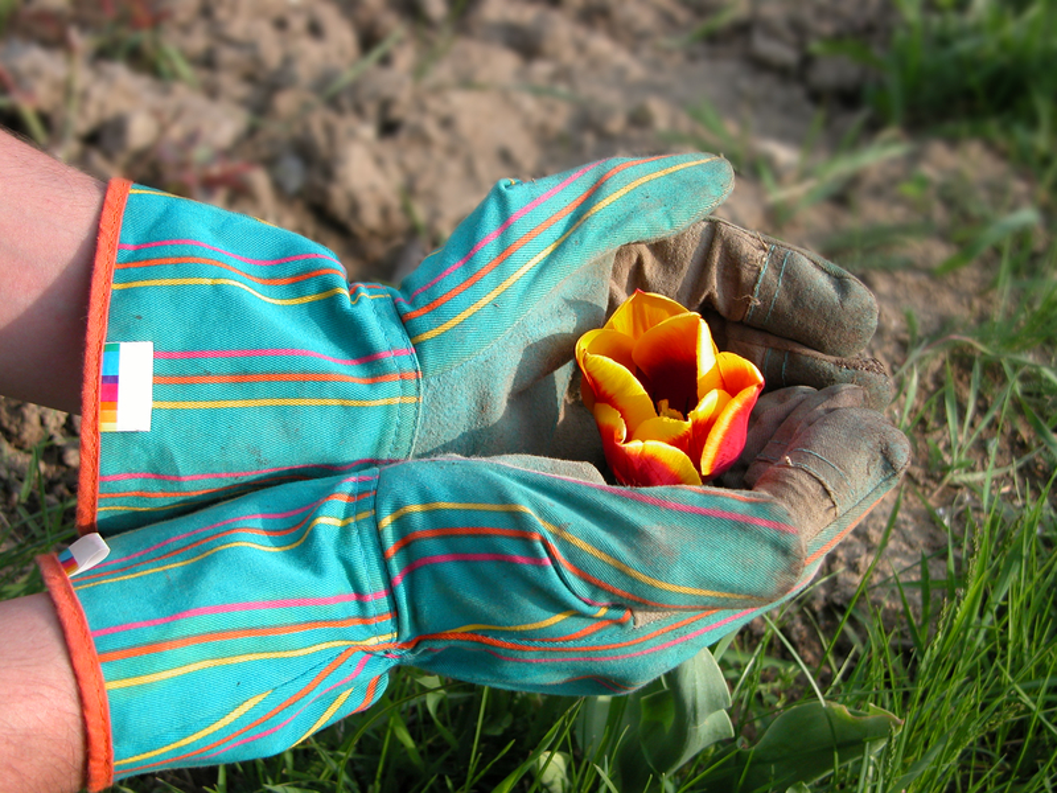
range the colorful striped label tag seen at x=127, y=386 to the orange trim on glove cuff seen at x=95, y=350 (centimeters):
1.4
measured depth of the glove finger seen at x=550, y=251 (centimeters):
43.1
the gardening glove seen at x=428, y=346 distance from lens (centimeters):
42.0
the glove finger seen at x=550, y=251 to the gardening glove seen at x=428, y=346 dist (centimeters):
5.1
